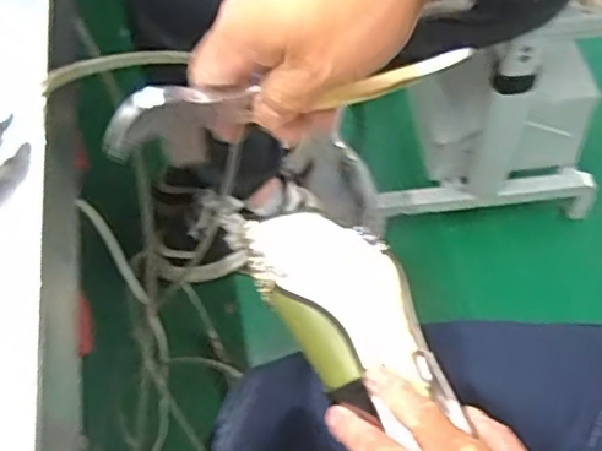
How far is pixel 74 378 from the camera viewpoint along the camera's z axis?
3.002 ft

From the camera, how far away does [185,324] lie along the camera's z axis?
1122 mm

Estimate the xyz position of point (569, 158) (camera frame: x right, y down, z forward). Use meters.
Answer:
(0.442, -0.110, 1.157)

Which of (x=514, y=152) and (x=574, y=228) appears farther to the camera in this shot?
(x=574, y=228)

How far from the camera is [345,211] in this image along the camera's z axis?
1.22 metres

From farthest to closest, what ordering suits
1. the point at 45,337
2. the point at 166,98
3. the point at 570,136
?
the point at 570,136, the point at 45,337, the point at 166,98

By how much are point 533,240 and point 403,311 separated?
0.88 metres

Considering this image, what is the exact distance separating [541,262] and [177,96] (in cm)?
105.7

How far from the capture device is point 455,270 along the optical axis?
128.0 centimetres

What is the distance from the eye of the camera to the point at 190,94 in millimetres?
355

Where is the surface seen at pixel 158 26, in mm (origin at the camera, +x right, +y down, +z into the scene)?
(-168, -235, 849)

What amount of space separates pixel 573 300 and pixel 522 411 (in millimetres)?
888

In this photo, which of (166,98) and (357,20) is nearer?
(357,20)

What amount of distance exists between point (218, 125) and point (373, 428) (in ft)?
0.67

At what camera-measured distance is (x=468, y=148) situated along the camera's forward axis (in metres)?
1.13

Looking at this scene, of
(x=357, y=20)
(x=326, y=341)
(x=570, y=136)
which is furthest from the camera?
(x=570, y=136)

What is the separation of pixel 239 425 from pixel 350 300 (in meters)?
0.22

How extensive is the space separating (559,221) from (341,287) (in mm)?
887

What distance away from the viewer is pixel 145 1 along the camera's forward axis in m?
0.84

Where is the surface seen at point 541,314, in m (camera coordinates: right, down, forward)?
(0.443, 0.164, 1.296)

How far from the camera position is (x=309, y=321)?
1.511 feet

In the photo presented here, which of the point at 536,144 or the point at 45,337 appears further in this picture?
the point at 536,144

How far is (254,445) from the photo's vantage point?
59.5 centimetres
